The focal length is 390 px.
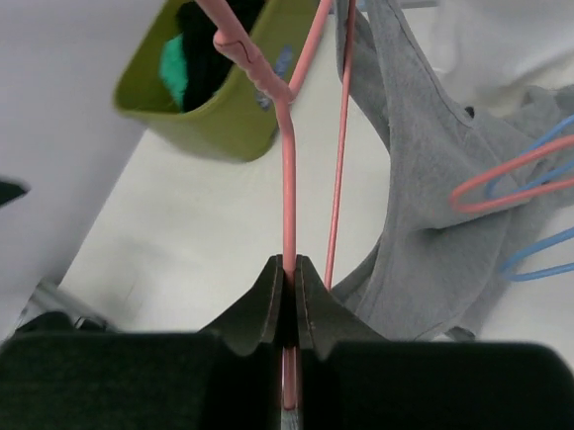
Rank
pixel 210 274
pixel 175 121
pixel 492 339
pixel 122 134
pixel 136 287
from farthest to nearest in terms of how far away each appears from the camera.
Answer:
pixel 122 134 > pixel 136 287 > pixel 210 274 > pixel 175 121 > pixel 492 339

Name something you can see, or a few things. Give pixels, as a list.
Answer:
- pink hanger wire [288, 174]

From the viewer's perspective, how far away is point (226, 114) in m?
0.571

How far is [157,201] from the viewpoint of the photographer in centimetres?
77.1

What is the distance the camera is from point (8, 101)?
720 mm

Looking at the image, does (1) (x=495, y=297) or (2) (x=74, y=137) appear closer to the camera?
(1) (x=495, y=297)

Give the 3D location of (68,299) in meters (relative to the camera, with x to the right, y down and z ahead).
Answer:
(-0.434, 0.167, 0.766)

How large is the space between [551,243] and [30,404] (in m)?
0.508

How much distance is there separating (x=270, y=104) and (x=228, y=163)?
0.145 m

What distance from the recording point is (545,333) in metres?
0.397

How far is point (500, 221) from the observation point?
398 millimetres

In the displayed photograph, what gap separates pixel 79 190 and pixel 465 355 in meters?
0.963

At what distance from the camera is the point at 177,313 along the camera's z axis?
2.072 ft

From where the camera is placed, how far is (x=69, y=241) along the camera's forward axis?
87.3 cm

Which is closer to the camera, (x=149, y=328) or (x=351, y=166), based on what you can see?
(x=351, y=166)

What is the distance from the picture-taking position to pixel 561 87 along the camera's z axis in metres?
0.460

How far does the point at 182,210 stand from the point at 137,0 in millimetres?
518

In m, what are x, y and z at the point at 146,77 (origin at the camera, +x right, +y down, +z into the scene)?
(-0.263, -0.258, 0.726)
